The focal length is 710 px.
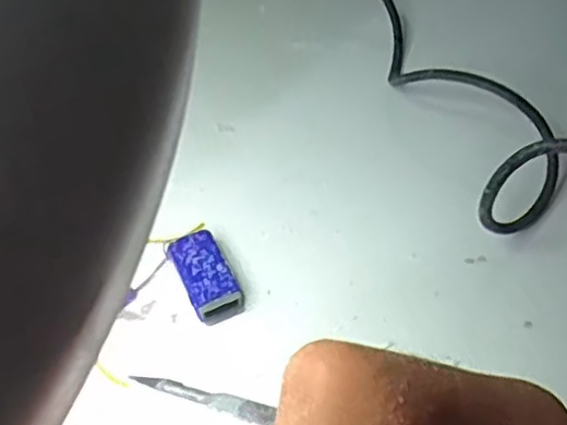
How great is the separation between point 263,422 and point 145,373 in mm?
59

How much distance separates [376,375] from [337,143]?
30.4 centimetres

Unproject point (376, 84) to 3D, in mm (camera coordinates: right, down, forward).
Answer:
(55, -75, 420)

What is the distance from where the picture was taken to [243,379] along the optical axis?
307 mm

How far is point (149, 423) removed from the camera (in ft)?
0.973

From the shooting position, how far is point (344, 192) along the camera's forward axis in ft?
1.228

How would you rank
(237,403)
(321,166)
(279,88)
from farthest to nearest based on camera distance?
(279,88) → (321,166) → (237,403)

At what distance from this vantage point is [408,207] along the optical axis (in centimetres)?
36.3

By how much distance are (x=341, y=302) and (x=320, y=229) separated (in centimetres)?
4.5

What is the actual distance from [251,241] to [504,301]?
0.400 ft

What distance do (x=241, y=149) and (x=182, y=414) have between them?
158 millimetres

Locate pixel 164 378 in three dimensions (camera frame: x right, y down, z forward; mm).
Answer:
(-52, 73, 310)

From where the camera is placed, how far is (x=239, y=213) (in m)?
0.367

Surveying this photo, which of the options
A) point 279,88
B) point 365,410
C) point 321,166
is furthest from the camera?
point 279,88

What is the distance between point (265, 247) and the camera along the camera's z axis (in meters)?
0.352

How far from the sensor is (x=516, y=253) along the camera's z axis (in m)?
0.343

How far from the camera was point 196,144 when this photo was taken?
0.404 m

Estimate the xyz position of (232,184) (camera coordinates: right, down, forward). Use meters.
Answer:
(-0.027, -0.015, 0.380)

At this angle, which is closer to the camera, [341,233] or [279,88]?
[341,233]

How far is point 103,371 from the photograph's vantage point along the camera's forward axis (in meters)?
0.313

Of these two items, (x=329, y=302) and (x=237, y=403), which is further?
(x=329, y=302)

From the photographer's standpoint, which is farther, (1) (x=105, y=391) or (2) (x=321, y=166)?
(2) (x=321, y=166)

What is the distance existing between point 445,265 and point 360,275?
4.1 centimetres
